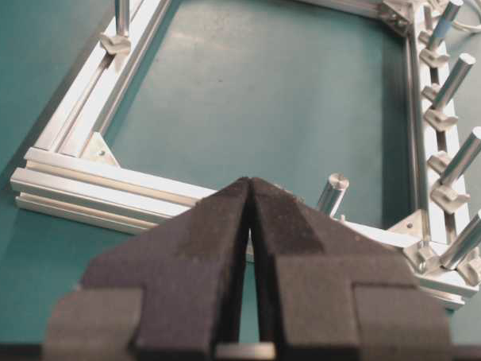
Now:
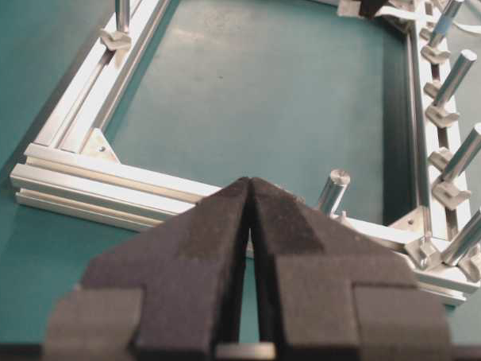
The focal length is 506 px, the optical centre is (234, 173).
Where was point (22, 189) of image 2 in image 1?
[22, 193]
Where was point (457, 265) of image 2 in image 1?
[456, 268]
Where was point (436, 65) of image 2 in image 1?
[435, 69]
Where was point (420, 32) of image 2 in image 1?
[419, 35]
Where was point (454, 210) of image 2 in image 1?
[453, 214]
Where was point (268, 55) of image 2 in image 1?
[268, 58]
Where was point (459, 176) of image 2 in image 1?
[458, 179]
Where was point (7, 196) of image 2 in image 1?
[7, 200]
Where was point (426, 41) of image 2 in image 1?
[425, 45]
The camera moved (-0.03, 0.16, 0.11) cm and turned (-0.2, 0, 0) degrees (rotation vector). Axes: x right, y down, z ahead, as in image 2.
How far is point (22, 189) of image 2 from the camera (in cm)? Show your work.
Same point in image 1: (22, 193)
Lens distortion: small
With the camera's turn undone = (22, 193) rotated by (0.2, 0, 0) degrees = (22, 191)
Shift in y = 191 - 189 = 2 px, too small to triangulate
Depth by eye: about 32.4 cm
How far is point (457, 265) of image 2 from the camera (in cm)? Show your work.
Same point in image 1: (456, 268)
Lens distortion: small
With the camera's turn undone = (456, 268) rotated by (0.2, 0, 0) degrees = (456, 266)
Shift in x = 456 - 457 = -1 px, too small to triangulate
Depth by eye: about 32.2 cm
